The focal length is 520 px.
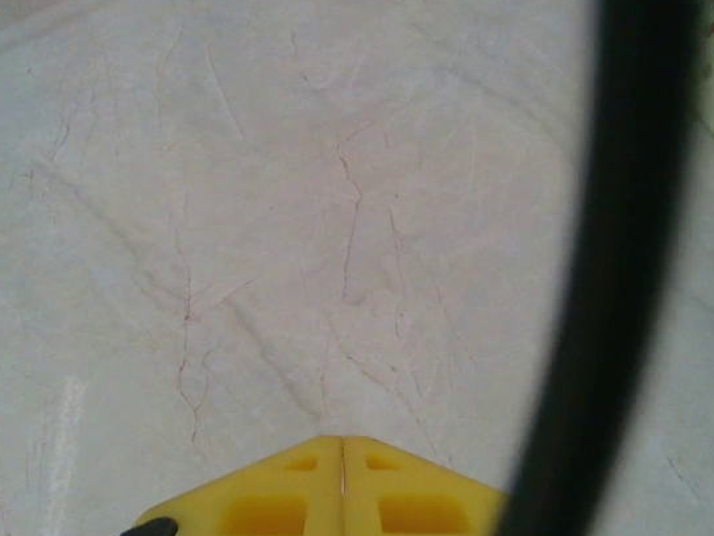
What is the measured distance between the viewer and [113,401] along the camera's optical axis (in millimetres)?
193

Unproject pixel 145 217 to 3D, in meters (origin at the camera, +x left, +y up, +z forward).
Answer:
(0.100, 0.024, 0.240)

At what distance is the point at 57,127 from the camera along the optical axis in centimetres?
26.8

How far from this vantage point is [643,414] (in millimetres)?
207

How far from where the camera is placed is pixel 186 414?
0.19 m

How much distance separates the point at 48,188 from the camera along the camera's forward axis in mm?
245

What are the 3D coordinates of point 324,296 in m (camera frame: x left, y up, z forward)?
(0.014, -0.013, 0.226)

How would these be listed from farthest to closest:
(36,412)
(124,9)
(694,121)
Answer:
(124,9), (694,121), (36,412)

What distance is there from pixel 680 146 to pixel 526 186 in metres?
0.10

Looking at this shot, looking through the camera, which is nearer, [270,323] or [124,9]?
[270,323]

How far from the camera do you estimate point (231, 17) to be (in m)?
0.33

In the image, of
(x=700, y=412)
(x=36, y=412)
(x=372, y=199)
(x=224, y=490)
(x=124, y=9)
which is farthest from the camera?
(x=124, y=9)

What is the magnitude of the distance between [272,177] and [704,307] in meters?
0.21

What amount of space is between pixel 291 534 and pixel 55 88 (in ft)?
0.99

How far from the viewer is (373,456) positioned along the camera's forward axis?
0.267ft

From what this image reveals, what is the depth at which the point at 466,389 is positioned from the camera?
20.8 cm

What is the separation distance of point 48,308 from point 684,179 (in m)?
0.32

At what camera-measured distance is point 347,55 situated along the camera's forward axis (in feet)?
1.04

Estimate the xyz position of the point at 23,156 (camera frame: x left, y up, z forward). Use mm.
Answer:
(171, 57, 256)

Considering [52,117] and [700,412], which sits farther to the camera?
[52,117]

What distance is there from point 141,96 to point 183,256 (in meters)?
0.11

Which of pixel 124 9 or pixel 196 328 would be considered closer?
pixel 196 328

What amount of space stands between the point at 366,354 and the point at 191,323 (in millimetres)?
74
